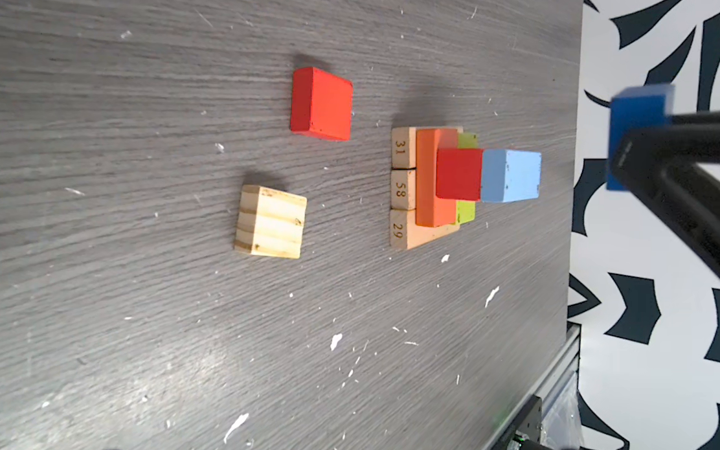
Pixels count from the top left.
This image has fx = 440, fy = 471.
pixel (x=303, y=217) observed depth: 23.4 centimeters
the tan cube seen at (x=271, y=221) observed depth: 19.8 centimeters
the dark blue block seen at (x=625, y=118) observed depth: 14.5 centimeters
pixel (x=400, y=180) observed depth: 28.8 centimeters
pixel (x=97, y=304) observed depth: 15.4 centimeters
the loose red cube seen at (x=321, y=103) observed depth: 21.5 centimeters
